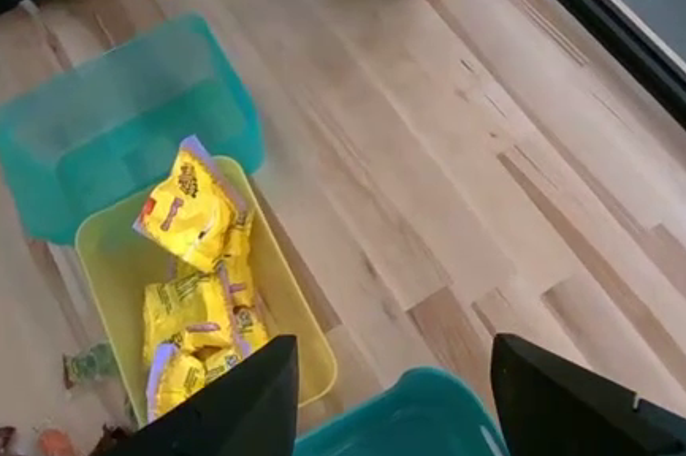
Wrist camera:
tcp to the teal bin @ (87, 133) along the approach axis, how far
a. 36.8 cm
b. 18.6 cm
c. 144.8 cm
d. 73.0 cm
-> a.
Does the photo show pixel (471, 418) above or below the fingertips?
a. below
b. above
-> a.
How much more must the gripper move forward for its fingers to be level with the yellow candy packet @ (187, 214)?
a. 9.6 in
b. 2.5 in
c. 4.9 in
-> a.
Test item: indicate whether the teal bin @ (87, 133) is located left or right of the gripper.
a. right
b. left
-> b.
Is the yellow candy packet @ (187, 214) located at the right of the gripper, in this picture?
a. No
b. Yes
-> a.
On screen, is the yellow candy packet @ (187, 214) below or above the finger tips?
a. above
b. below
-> a.
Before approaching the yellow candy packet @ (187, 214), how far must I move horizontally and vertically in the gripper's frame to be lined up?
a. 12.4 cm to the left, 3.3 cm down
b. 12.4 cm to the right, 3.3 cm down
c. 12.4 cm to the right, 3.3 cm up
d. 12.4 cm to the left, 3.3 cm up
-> a.
